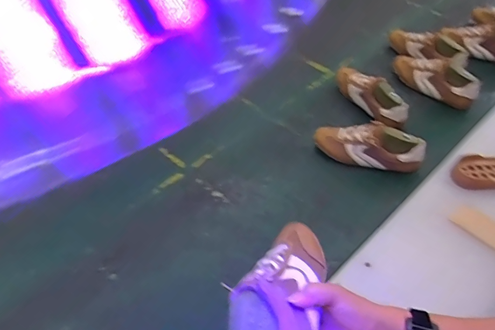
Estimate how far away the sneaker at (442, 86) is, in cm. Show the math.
Edge pixels: (394, 58), (478, 96)
Actual span across the view: about 25.1 cm
Span in pixels = sqrt((478 - 394)^2 + (96 - 58)^2) = 92 px
Focal length: about 380 px
Distance from the camera = focal length * actual span / span in pixels = 380 * 25.1 / 92 = 103.7 cm
